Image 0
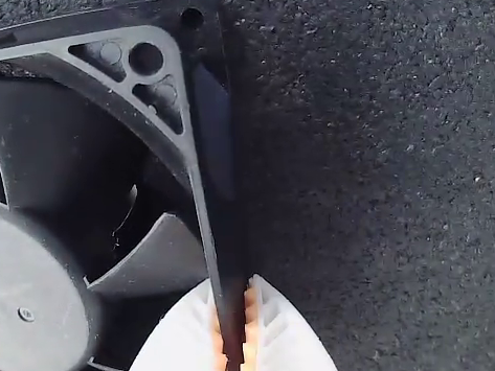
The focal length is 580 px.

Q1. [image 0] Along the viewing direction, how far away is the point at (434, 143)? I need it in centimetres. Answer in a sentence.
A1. It's about 10.5 centimetres away.

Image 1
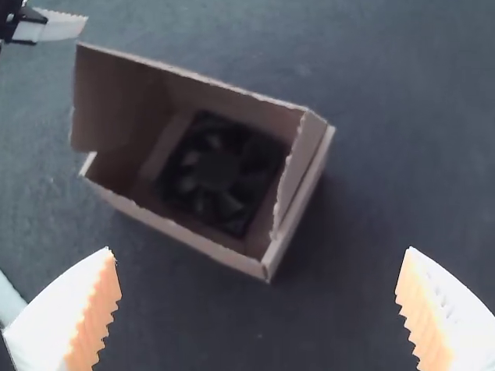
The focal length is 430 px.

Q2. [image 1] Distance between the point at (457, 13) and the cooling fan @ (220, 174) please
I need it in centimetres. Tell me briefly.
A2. 41.9 centimetres

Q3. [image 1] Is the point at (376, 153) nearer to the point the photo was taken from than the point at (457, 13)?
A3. yes

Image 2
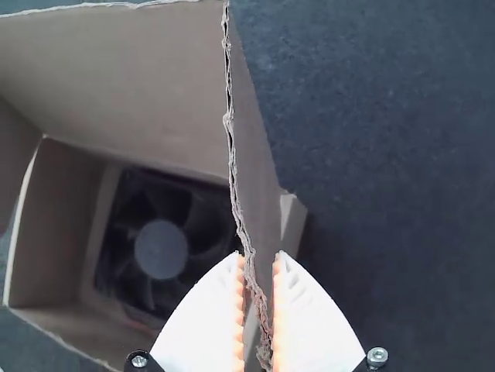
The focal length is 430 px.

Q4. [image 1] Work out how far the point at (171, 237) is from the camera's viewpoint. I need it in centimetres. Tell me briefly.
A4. About 40.2 centimetres.

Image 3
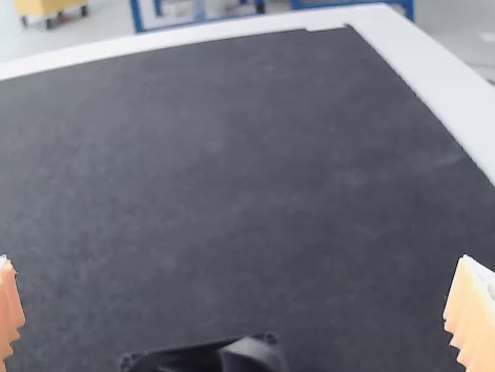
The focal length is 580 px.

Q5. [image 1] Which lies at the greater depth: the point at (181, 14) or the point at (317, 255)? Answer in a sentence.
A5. The point at (181, 14) is the farther one.

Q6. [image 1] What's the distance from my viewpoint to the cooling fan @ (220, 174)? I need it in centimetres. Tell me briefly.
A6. 38.9 centimetres or so.

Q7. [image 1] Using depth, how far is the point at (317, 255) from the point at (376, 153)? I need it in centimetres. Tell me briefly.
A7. Close to 12.4 centimetres.

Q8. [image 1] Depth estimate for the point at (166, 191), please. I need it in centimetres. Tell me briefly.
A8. Around 39.5 centimetres.

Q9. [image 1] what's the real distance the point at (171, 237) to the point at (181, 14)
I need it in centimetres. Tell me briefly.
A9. Close to 29.0 centimetres.

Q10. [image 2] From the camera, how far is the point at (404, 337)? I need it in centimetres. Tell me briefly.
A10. Somewhere near 26.6 centimetres.

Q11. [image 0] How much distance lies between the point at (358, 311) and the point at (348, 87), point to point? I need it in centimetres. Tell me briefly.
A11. Somewhere around 5.1 centimetres.

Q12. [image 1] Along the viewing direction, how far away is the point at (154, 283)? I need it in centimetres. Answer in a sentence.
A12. Its depth is about 38.7 centimetres.

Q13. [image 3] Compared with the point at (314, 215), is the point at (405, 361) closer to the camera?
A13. yes

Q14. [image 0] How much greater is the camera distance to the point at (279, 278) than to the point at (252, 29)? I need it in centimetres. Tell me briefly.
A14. About 2.2 centimetres.

